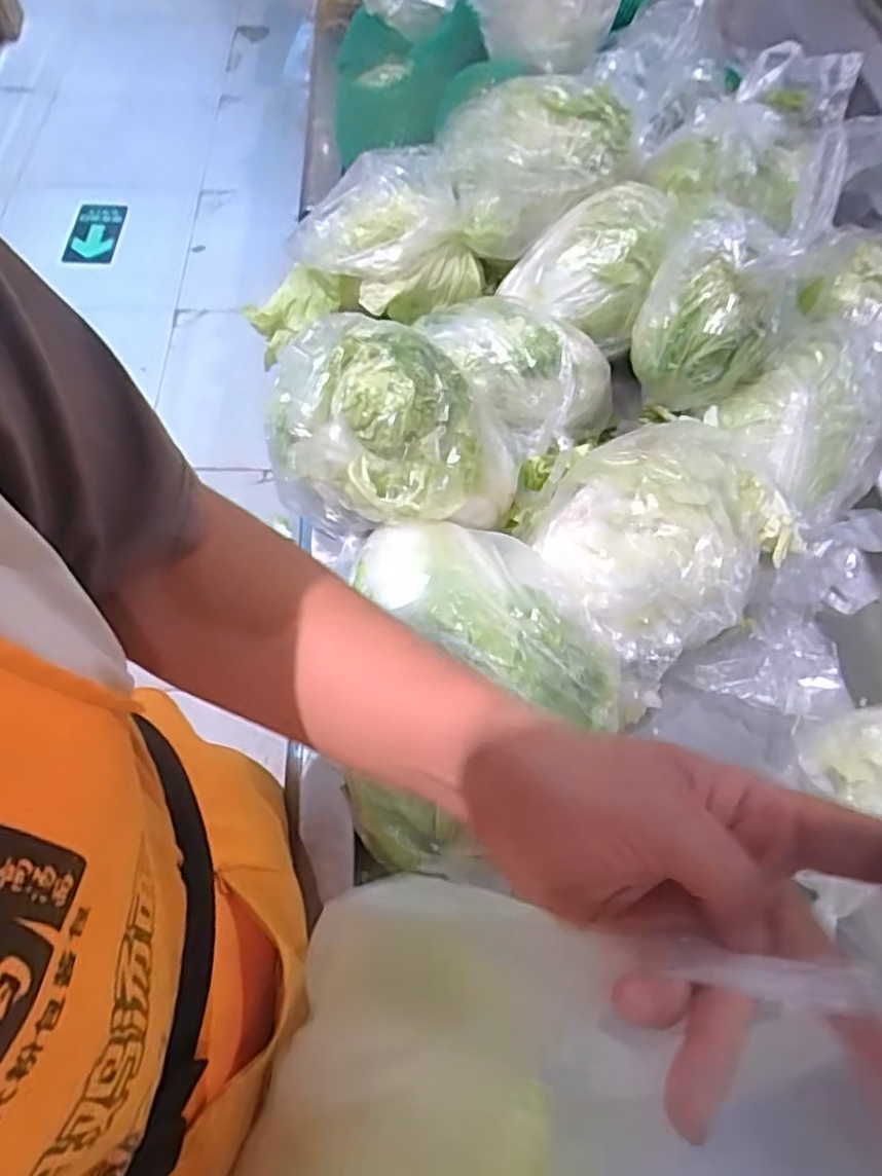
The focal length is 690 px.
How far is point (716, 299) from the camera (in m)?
0.610
